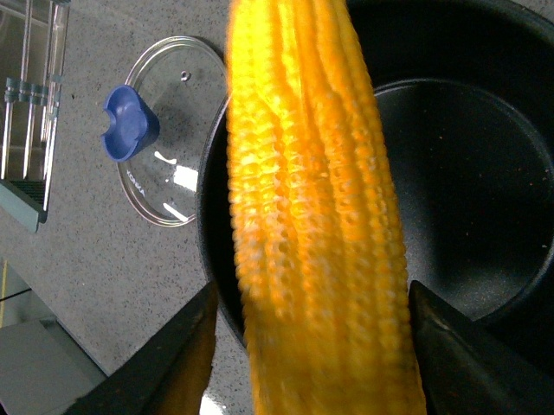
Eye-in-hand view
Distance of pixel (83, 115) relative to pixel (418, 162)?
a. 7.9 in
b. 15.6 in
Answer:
b
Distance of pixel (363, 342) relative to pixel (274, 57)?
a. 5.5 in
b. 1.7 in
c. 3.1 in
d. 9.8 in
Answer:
c
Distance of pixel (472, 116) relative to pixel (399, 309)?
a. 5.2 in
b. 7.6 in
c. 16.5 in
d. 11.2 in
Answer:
a
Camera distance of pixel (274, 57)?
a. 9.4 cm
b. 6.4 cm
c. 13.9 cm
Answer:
a
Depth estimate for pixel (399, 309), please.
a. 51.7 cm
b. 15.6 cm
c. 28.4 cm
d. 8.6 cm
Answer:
d
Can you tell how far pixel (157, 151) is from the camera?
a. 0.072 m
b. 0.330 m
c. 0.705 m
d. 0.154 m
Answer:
b
